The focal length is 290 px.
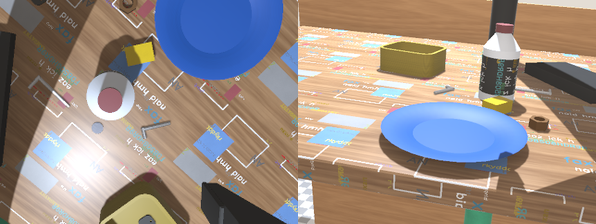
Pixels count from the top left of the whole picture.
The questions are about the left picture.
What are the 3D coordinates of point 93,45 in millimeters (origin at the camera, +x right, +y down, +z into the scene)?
(-89, -106, 456)

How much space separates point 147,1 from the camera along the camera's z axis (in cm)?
45.5

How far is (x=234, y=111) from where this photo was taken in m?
0.501

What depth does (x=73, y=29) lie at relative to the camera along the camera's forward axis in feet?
1.469

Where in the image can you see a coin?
(97, 128)

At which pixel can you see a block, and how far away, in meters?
(139, 54), 0.447 meters

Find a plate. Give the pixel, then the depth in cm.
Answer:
(218,13), 46.7 cm

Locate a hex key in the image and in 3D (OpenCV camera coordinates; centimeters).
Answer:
(153,127), at (0.6, 2.6, 48.4)

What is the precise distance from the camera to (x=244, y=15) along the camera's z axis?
0.472 metres

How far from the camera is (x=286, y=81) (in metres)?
0.502

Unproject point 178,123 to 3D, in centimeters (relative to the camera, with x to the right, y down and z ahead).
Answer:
(4.7, 2.0, 49.4)

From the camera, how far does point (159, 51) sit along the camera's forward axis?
0.470 meters

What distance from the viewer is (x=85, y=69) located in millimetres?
461

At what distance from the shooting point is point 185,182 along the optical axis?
1.686 ft

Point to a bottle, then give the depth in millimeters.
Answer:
(110,95), 341 millimeters
